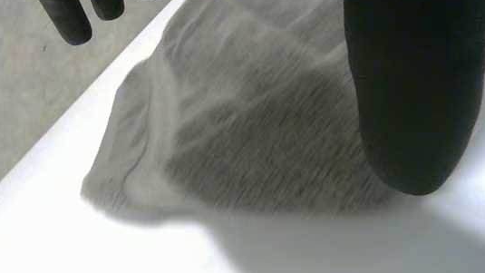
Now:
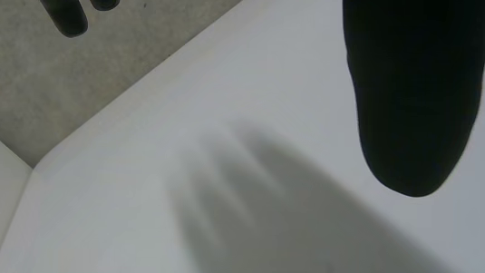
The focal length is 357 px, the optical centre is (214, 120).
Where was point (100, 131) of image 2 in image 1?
[15, 189]
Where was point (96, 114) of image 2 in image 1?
[13, 168]
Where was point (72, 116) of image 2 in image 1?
out of view
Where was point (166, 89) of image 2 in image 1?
[76, 135]
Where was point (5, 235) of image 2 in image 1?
out of view
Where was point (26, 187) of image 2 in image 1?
out of view
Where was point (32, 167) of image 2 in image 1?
out of view
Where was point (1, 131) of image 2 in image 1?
out of view
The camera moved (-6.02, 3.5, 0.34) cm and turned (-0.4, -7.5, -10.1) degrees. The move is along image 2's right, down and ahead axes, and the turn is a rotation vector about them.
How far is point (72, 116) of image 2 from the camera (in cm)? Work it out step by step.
Match in image 1: out of view, so can't triangulate
Estimated depth ≈ 66.9 cm
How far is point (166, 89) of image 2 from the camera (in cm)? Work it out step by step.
Match in image 1: (76, 135)
Lens distortion: small
With the camera's turn undone = (76, 135) rotated by (0.4, 7.5, 10.1) degrees = (127, 113)
Shift in x = 127 - 166 = -39 px
Pixels from centre = 127 - 214 = -87 px
Depth = (focal length * move right - pixels from centre * move ahead) / shift = (357 * (-6.02) - (-87) * 0.34) / (-39) = (-2149.14 - (-29.58)) / (-39) = -2119.56 / (-39) = 54.3 cm
